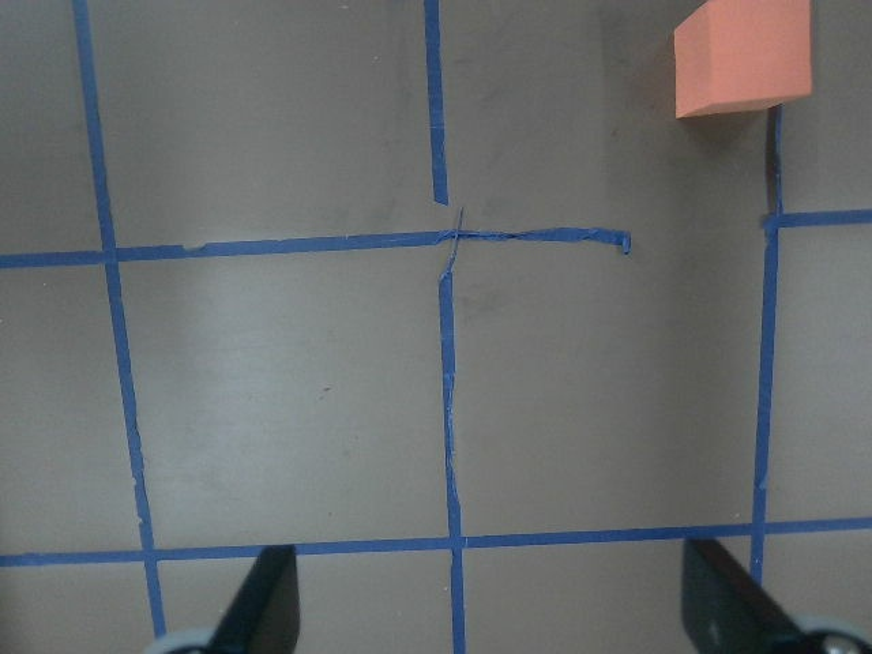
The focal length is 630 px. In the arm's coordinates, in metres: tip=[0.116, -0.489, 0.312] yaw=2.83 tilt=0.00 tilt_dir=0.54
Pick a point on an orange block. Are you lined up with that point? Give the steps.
Orange block: at (743, 51)
Going straight down, the gripper lands at: (459, 361)
Error right in the image ~ 0.172 m
Error up in the image ~ 0.197 m
Image right, in the arm's axes = (cos(yaw), sin(yaw)) = (cos(2.83), sin(2.83)) = (-0.952, 0.307)
Image up, in the arm's axes = (-sin(yaw), cos(yaw)) = (-0.307, -0.952)
Move = error right * image right + error up * image up = 0.172 * (-0.952, 0.307) + 0.197 * (-0.307, -0.952) = (-0.224, -0.135) m
New position = tip + move = (0.116, -0.489) + (-0.224, -0.135) = (-0.108, -0.624) m
Length of the move = sqrt((-0.224)**2 + (-0.135)**2) = 0.262 m
Lined up (within 0.02 m)? 0.262 >= 0.02, so no
